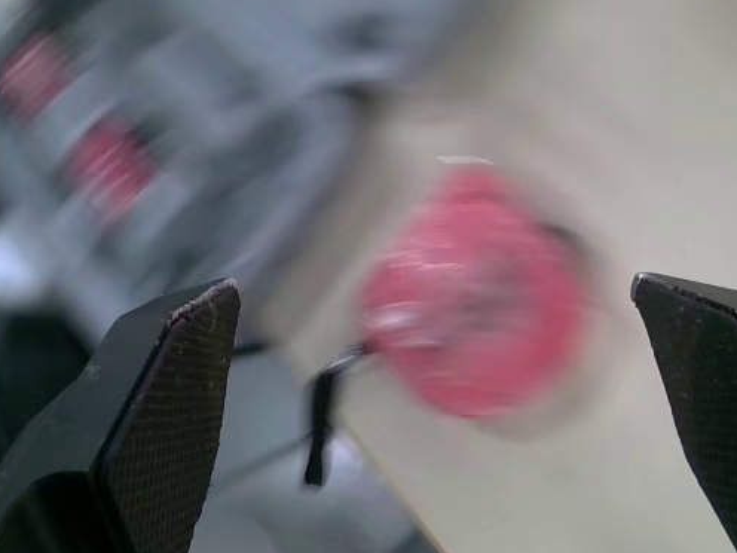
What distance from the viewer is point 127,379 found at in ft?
0.215

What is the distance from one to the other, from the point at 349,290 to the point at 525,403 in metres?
0.062

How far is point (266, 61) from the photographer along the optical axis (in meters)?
0.189

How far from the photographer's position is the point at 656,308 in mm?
91

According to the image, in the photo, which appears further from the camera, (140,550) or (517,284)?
(517,284)

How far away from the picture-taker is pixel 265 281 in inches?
7.40

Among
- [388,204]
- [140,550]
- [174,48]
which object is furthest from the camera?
[174,48]

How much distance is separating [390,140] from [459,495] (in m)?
0.104

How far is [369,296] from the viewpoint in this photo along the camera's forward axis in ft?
0.574

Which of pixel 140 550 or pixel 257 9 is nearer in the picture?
pixel 140 550

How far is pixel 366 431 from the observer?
17.6cm

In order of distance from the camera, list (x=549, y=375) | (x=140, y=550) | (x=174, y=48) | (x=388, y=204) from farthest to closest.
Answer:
(x=174, y=48) → (x=388, y=204) → (x=549, y=375) → (x=140, y=550)

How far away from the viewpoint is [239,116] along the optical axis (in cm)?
18.4

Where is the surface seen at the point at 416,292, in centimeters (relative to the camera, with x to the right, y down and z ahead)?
(1.4, 0.4, 16.7)

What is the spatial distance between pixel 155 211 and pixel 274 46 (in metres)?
0.073

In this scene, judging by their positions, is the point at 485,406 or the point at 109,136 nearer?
the point at 485,406

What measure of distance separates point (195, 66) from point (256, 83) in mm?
30

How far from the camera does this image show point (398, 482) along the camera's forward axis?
0.560 feet

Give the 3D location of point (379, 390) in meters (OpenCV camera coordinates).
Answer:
(0.004, 0.034, 0.174)

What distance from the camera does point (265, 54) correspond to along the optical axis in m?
0.191

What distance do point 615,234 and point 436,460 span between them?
0.079 metres

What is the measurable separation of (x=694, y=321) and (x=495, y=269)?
77 millimetres

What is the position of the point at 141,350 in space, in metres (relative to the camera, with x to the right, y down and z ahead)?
(-0.027, 0.009, 0.070)
